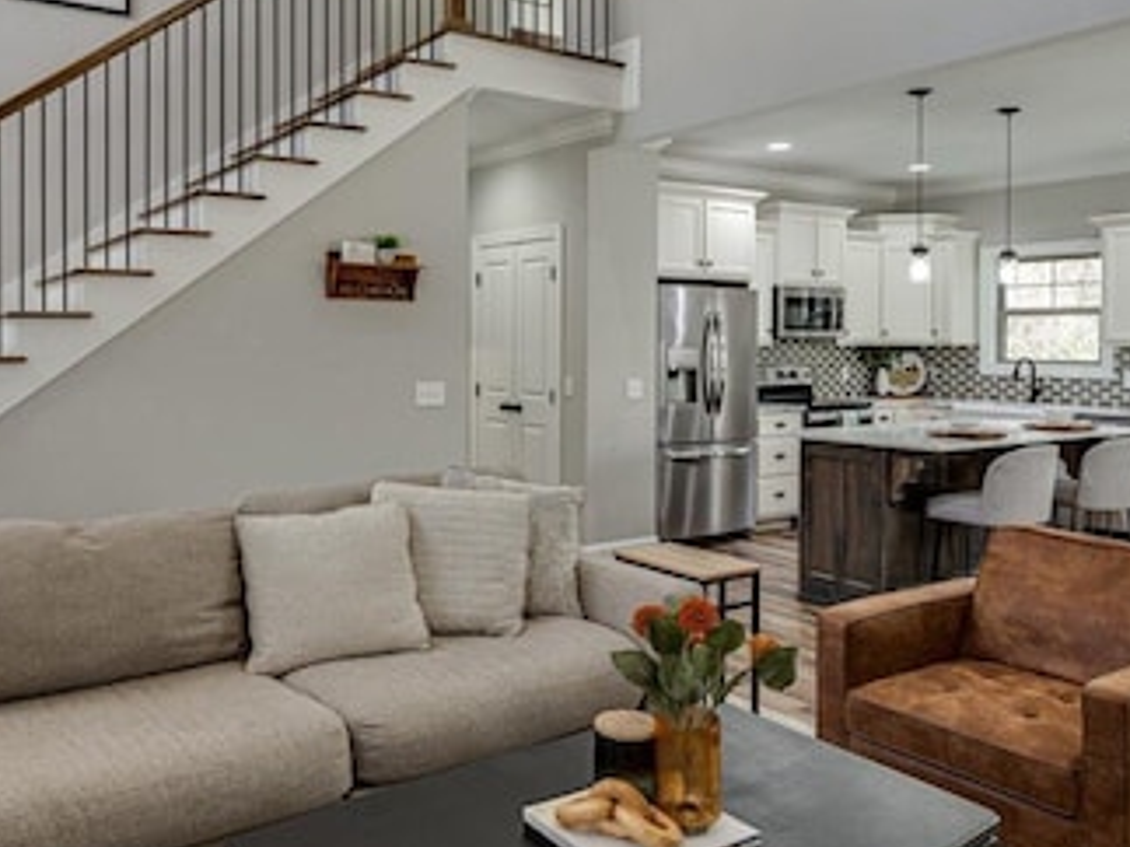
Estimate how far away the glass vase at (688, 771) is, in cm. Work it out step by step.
Endpoints: (691, 707), (693, 835)
Actual size ≈ 22.4 cm
Size in pixels = √((693 − 691)² + (835 − 707)²) = 128 px
Focal length ≈ 1020 px
Depth = focal length × actual size / size in pixels = 1020 × 22.4 / 128 = 178.5 cm
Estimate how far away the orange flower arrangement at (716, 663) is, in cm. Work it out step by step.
Endpoints: (623, 681), (786, 641)
Actual size ≈ 29.3 cm
Size in pixels = √((786 − 623)² + (681 − 641)²) = 168 px
Depth = focal length × actual size / size in pixels = 1020 × 29.3 / 168 = 177.9 cm
